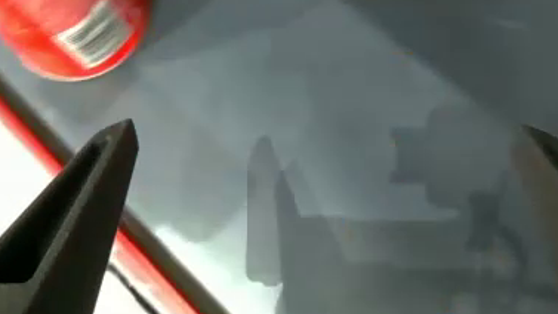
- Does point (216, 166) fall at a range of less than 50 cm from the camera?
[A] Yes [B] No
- [A]
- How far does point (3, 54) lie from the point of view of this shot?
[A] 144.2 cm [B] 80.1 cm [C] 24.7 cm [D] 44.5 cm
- [C]
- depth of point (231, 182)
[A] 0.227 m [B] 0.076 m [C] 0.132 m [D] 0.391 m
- [A]
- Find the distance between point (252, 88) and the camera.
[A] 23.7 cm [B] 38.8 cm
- [A]
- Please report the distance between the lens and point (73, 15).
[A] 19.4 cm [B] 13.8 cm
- [A]
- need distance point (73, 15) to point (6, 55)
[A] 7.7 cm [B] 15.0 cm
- [A]
